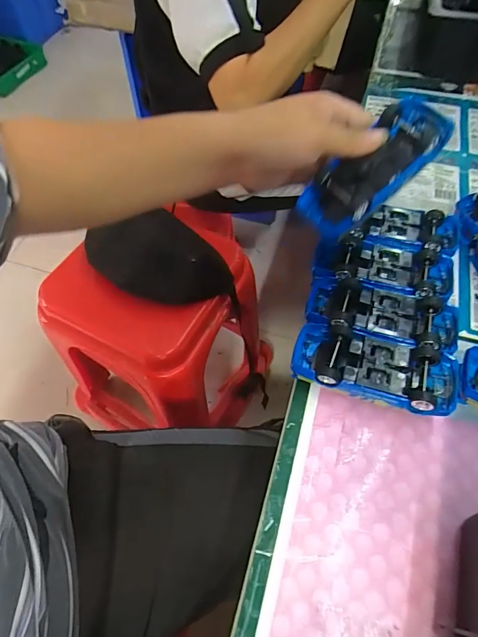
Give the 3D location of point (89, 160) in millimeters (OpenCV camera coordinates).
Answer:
(-127, -134, 334)

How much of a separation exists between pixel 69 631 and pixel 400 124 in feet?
1.647

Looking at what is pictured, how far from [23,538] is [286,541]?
0.190m

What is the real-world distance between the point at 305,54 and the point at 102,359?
22.02 inches

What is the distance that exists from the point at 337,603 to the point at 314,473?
86mm

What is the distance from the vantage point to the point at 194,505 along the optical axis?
0.437 m

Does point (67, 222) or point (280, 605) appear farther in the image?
point (67, 222)

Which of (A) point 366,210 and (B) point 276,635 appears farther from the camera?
(A) point 366,210

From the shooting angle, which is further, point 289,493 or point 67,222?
point 67,222

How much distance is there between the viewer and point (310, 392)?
13.67 inches

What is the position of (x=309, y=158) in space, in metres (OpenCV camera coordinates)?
(0.058, -0.130, 0.321)

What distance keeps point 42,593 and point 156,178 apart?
13.11 inches

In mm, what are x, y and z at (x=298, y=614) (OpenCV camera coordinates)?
(41, 201, 268)

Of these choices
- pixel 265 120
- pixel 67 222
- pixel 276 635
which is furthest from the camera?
pixel 67 222

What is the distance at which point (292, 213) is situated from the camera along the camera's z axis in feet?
4.423

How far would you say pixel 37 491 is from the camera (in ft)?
1.207

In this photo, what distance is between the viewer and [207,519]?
0.439 meters

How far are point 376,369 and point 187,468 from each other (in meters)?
0.246

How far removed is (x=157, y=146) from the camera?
319mm

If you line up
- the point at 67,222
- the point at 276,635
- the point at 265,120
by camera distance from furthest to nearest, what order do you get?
the point at 67,222
the point at 265,120
the point at 276,635

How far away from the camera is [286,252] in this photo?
1337 mm

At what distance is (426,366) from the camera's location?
12.89 inches

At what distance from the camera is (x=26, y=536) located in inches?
11.30
